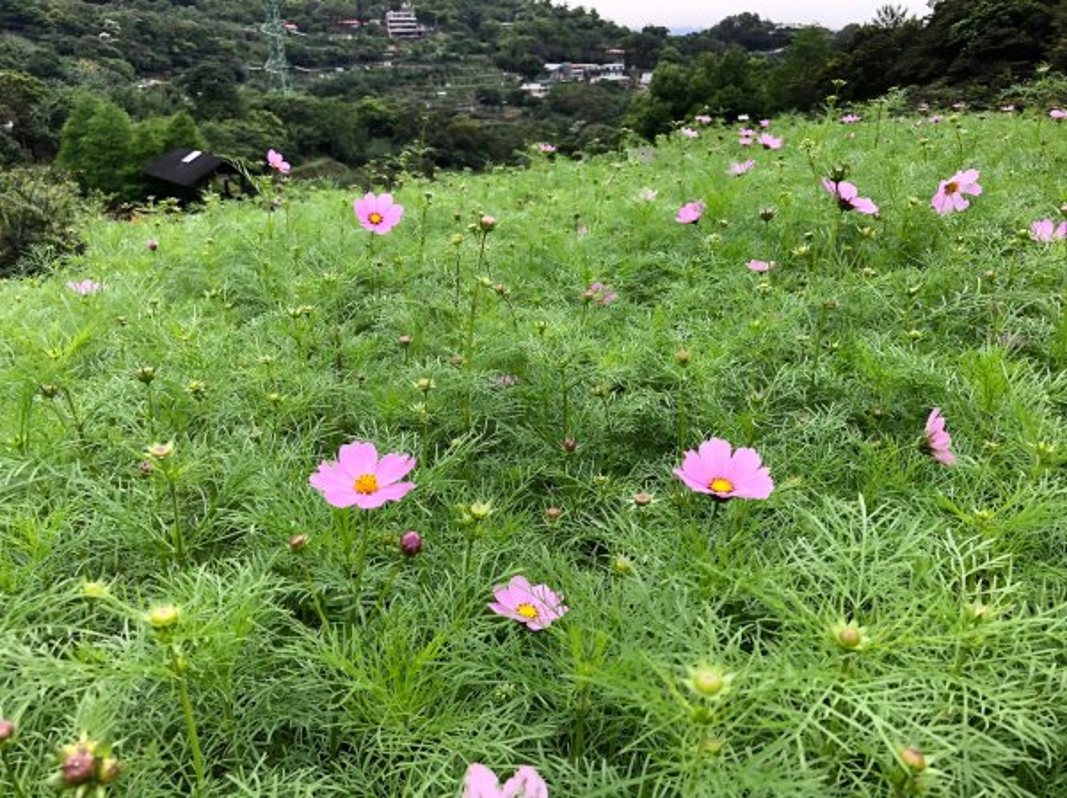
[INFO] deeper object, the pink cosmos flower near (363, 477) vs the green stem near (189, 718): The pink cosmos flower
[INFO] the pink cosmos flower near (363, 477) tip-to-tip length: 7.6cm
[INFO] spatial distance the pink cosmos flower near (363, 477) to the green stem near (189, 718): 23.2cm
